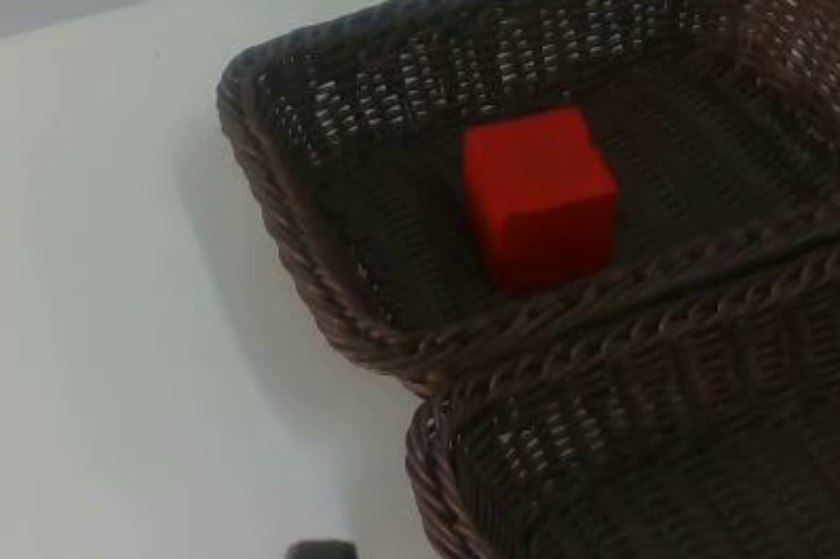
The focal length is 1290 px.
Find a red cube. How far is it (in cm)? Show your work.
Pixel: (541, 184)
Opposite edges: (474, 215), (616, 182)
Apparent span = sqrt((616 - 474)^2 + (215 - 182)^2) = 146 px
Real span ≈ 5.7 cm
Depth = focal length * real span / apparent span = 1290 * 5.7 / 146 = 50.4 cm
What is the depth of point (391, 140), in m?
0.600
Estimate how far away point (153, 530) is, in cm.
49.6
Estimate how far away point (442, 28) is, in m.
0.584
